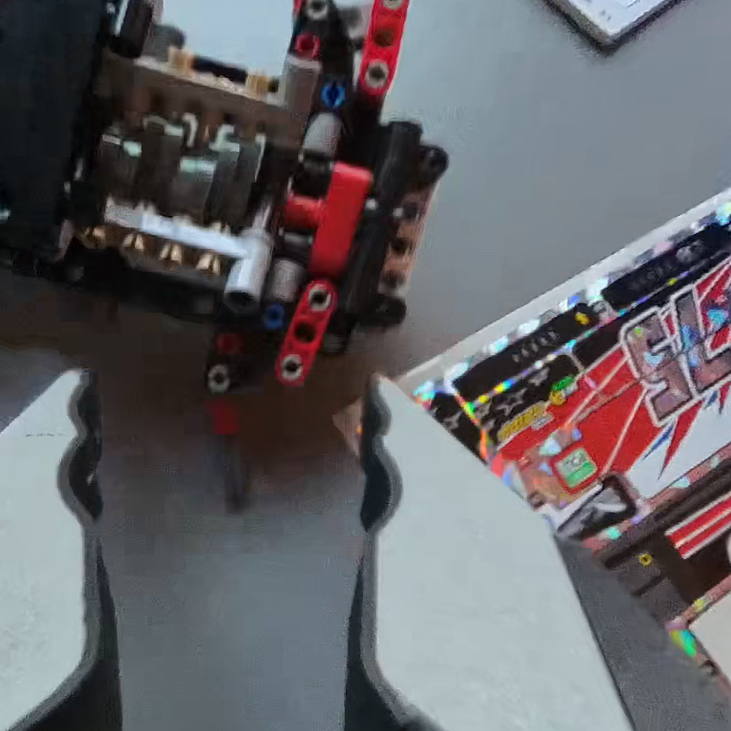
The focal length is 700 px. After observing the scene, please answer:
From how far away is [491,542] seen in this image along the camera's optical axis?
0.309 ft

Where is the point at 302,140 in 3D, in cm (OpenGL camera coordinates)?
(-1.5, 4.5, -14.9)

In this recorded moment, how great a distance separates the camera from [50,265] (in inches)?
5.58

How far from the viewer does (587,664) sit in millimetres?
78

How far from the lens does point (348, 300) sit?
0.482ft

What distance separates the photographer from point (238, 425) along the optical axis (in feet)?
0.559

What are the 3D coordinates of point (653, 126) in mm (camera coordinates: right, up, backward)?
(81, 69, -243)

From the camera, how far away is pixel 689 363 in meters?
0.214

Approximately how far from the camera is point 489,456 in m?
0.186

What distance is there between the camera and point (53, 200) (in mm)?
130

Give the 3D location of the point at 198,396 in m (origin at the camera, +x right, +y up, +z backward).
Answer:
(-0.044, -0.009, -0.170)

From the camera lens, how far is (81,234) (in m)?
0.136
